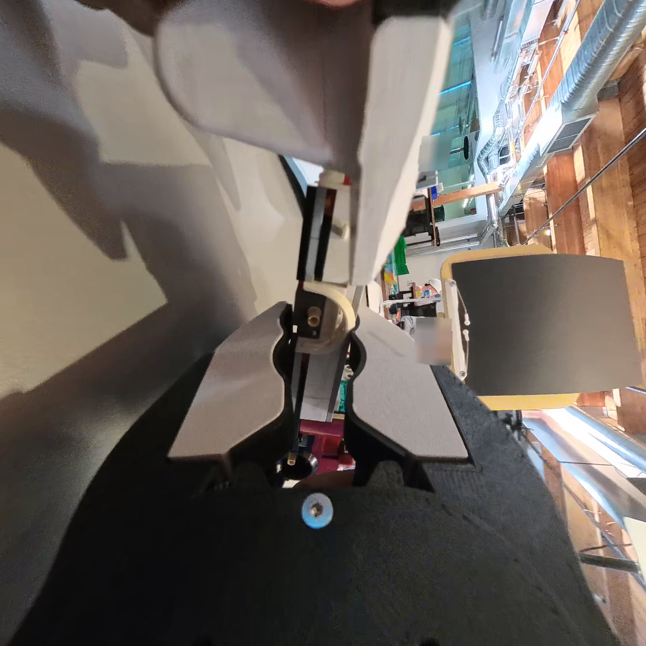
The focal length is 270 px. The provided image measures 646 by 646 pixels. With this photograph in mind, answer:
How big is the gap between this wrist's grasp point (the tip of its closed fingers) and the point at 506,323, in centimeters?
56.8

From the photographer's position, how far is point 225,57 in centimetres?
5.6

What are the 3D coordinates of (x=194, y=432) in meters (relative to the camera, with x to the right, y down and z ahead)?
(-0.032, 0.027, 0.068)

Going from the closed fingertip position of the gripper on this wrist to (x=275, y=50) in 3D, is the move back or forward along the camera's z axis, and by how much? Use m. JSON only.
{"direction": "back", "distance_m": 0.088}

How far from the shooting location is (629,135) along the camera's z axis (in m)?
3.40

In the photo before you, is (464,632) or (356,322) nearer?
(464,632)

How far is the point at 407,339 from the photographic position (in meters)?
0.10

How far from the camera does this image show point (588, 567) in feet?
14.18

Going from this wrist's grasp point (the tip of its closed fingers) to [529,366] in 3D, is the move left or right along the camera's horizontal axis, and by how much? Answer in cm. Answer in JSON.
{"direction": "right", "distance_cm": 41.9}

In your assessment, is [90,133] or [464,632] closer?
[464,632]

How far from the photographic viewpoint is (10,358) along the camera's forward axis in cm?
7.9

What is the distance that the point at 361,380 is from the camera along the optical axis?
3.26 inches

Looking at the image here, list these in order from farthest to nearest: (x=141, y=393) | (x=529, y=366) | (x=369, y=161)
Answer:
(x=529, y=366), (x=141, y=393), (x=369, y=161)

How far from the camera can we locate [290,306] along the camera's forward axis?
0.12 metres

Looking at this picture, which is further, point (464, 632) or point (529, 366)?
point (529, 366)

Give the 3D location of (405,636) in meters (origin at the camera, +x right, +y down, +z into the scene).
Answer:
(0.011, 0.043, 0.037)

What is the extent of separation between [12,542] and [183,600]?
0.259 ft

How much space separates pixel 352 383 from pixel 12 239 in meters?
0.11

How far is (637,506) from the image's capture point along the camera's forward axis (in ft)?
9.64

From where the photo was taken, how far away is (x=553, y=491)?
15.655ft

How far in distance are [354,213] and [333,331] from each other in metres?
0.05

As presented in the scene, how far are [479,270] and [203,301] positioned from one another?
0.60m

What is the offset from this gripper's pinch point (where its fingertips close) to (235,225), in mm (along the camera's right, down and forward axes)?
(-57, -56, 35)

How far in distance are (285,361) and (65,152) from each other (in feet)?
0.36

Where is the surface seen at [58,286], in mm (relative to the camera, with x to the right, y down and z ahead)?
(-89, -12, 91)

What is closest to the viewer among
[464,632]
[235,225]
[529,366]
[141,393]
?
[464,632]

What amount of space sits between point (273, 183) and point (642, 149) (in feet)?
17.29
